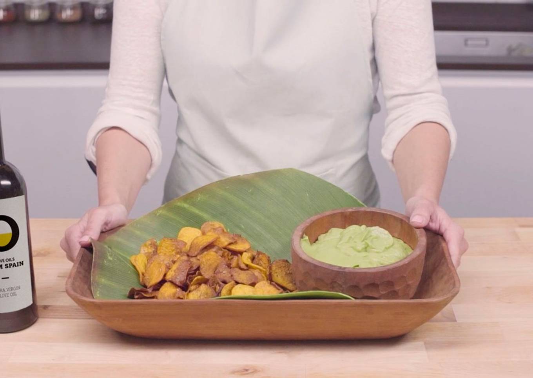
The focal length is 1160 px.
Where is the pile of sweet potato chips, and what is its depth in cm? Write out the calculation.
Position in the image: (206, 266)
Edges: (131, 262), (291, 269)
Apparent size = √((291 - 131)² + (269 - 262)²) = 160 px
Real size ≈ 19.4 cm
Distance from the camera = focal length × real size / apparent size = 1160 × 19.4 / 160 = 140.7 cm
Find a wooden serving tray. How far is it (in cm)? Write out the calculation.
Position in the image: (274, 311)
Edges: (69, 295), (452, 298)
Apparent size = √((452 - 69)² + (298 - 295)²) = 383 px
Real size ≈ 44.0 cm
Distance from the camera = focal length × real size / apparent size = 1160 × 44.0 / 383 = 133.3 cm
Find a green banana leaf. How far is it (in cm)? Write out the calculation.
Position in the image: (223, 204)
Edges: (93, 260), (338, 188)
Apparent size = √((338 - 93)² + (260 - 188)²) = 255 px
Real size ≈ 34.5 cm
Distance from the camera = focal length × real size / apparent size = 1160 × 34.5 / 255 = 156.9 cm
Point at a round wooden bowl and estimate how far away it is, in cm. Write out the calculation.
Position in the image: (360, 278)
Edges: (291, 253), (423, 259)
Apparent size = √((423 - 291)² + (259 - 253)²) = 132 px
Real size ≈ 15.3 cm
Distance from the camera = focal length × real size / apparent size = 1160 × 15.3 / 132 = 134.5 cm
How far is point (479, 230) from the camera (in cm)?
174.5
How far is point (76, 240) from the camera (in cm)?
148.5
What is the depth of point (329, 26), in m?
1.837
